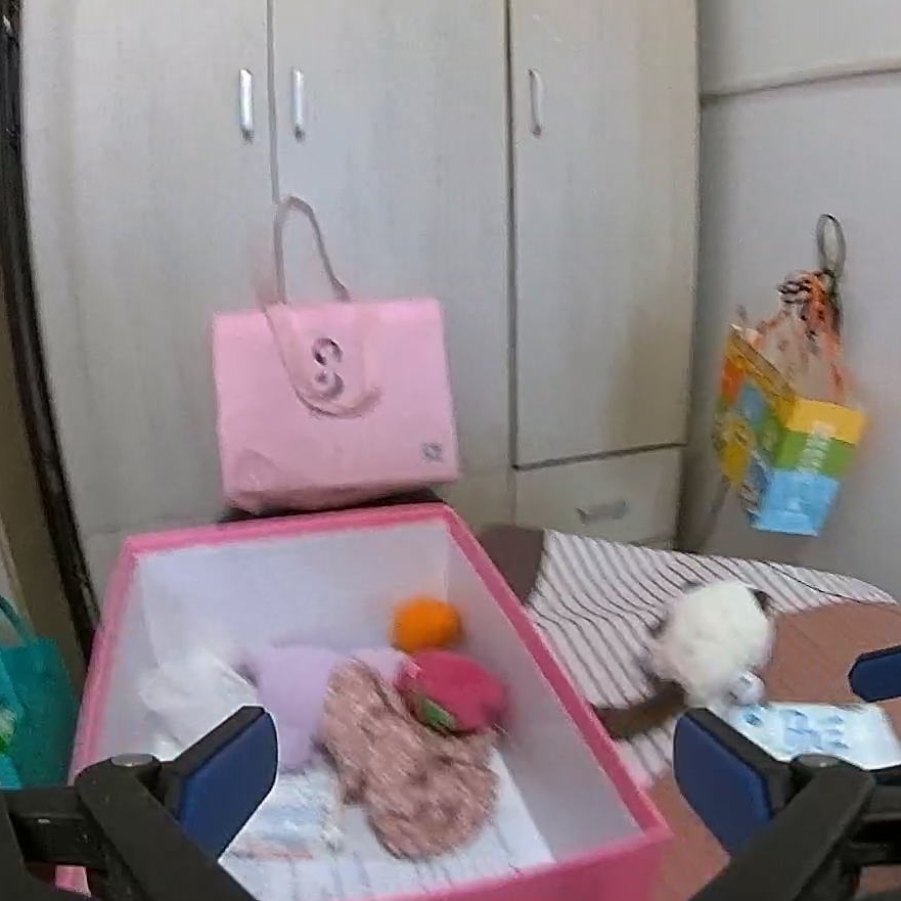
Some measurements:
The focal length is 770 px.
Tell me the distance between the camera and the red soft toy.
Around 39.5 cm
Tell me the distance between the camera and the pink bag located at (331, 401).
Around 98.9 cm
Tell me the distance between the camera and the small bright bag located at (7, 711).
Around 92.3 cm
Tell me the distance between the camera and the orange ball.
Around 47.5 cm
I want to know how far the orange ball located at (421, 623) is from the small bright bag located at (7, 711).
Around 79.1 cm
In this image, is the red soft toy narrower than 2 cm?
No
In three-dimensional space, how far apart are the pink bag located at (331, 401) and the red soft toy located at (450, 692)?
Around 67.2 cm
